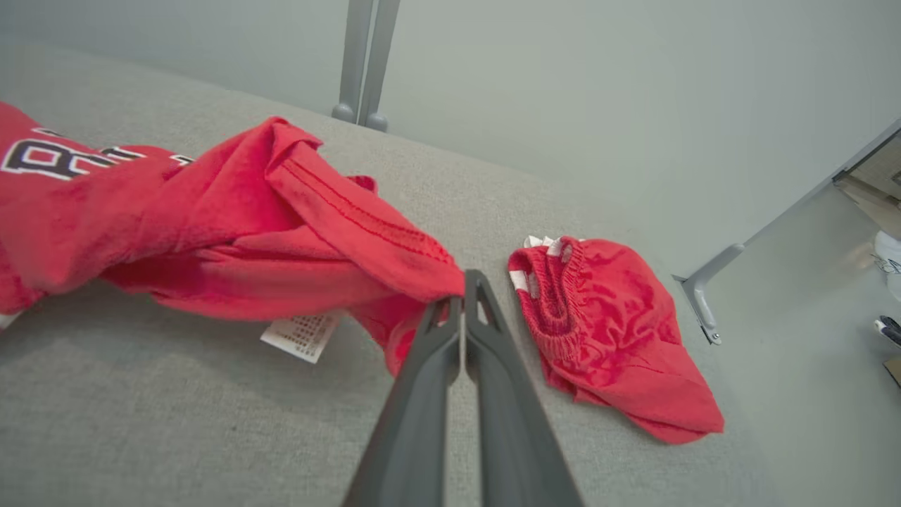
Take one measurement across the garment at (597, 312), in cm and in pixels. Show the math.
True size ≈ 16.0 cm
Edges: (565, 237), (648, 431)
Apparent size = √((648 − 565)² + (431 − 237)²) = 211 px
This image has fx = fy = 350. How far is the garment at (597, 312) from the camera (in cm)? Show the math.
Depth = focal length × true size / apparent size = 350 × 16.0 / 211 = 26.5 cm
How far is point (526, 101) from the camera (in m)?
0.67
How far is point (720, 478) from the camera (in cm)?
26.4
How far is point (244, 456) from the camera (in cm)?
17.2
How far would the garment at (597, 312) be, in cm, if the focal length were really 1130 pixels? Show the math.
Depth = focal length × true size / apparent size = 1130 × 16.0 / 211 = 85.7 cm
